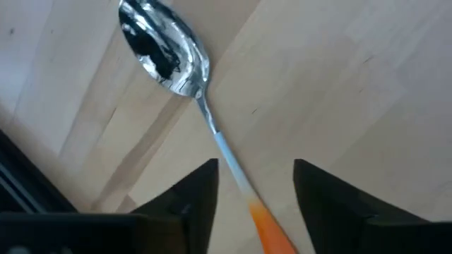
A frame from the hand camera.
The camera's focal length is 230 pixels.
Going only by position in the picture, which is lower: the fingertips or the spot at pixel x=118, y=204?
the spot at pixel x=118, y=204

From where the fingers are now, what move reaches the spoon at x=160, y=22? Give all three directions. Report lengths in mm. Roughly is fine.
left by 54, up by 70 and forward by 64

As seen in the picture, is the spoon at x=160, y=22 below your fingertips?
no

